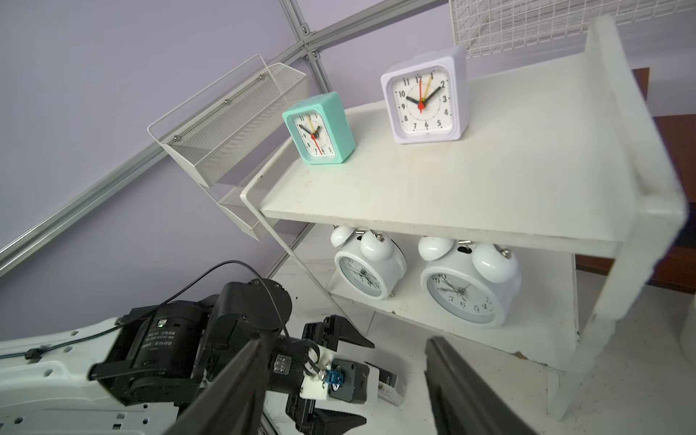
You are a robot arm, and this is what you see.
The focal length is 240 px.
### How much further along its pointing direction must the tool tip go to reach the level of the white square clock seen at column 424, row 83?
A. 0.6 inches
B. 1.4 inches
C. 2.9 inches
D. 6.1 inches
D. 6.1 inches

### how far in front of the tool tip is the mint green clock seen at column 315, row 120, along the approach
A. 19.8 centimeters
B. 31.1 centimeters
A. 19.8 centimeters

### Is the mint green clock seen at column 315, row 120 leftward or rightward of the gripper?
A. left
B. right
A. left

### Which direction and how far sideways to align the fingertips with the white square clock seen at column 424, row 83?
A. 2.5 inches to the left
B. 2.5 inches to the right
B. 2.5 inches to the right

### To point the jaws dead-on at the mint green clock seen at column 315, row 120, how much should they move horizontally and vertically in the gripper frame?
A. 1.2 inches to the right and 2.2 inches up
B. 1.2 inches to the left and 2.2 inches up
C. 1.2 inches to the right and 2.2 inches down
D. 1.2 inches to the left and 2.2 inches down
B. 1.2 inches to the left and 2.2 inches up

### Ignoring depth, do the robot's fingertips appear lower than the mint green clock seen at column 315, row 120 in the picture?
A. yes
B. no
A. yes

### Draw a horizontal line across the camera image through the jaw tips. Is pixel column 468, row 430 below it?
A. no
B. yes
B. yes

